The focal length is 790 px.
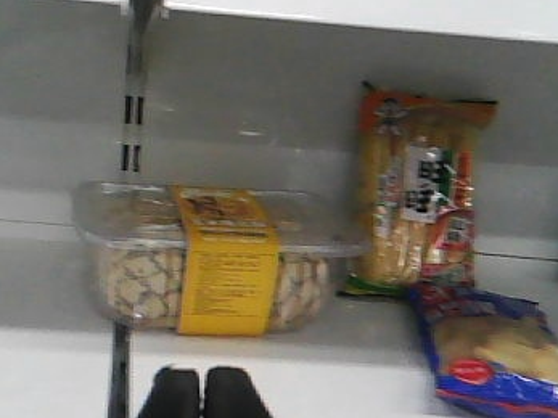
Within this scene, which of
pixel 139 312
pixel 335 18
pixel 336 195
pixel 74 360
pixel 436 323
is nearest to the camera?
pixel 335 18

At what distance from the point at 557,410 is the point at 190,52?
1.424ft

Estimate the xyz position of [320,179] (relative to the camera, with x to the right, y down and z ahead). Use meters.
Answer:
(0.041, -0.030, 0.807)

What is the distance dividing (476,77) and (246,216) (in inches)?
11.85

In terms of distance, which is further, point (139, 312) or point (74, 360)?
point (139, 312)

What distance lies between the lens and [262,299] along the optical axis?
0.620 m

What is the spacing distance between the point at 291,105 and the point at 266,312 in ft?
0.782

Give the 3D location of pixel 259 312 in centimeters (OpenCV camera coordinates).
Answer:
(-1.5, 8.2, 62.6)

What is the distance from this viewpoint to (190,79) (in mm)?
755

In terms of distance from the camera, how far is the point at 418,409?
0.574 metres

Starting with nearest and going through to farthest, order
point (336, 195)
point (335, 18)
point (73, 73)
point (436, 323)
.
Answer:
point (335, 18), point (436, 323), point (73, 73), point (336, 195)

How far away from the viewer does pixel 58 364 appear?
1.841ft

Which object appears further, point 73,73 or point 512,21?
point 73,73

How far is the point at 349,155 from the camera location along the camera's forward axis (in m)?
0.804

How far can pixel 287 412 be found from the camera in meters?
0.544

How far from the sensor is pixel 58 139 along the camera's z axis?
761 millimetres

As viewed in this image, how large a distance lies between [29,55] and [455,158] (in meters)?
0.407

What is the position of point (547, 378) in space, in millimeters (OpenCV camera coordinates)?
(184, 118, 573)

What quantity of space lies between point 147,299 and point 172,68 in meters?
0.248

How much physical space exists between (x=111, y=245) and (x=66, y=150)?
219 millimetres

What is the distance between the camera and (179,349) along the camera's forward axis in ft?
1.981

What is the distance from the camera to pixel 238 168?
2.590ft

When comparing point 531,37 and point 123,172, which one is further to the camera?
point 123,172
